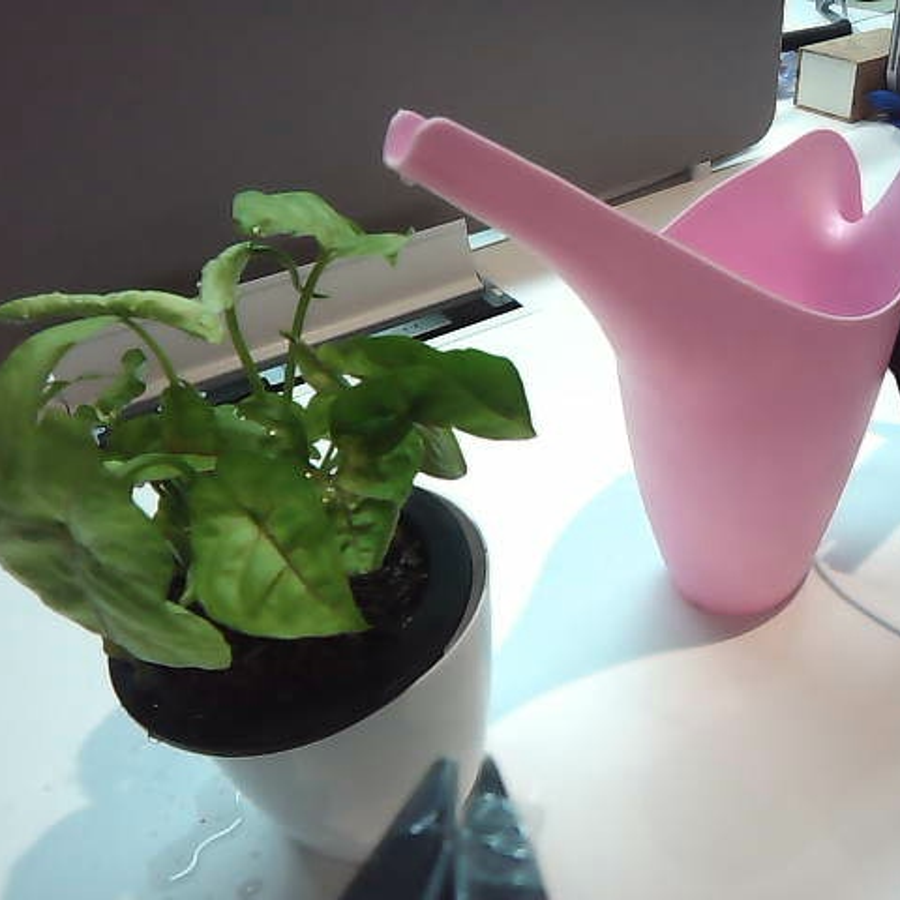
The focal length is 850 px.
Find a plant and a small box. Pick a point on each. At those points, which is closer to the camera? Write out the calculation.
Plant: pixel (280, 492), depth ≈ 22.8 cm
Small box: pixel (842, 70), depth ≈ 106.7 cm
Comparison: 22.8 < 106.7
Closer: plant
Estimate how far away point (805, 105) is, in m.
1.160
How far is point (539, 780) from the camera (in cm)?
39.1
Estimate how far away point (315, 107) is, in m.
0.702
